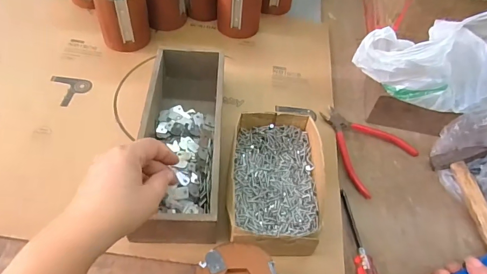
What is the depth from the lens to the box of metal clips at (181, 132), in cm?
48.3
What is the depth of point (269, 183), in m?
0.426
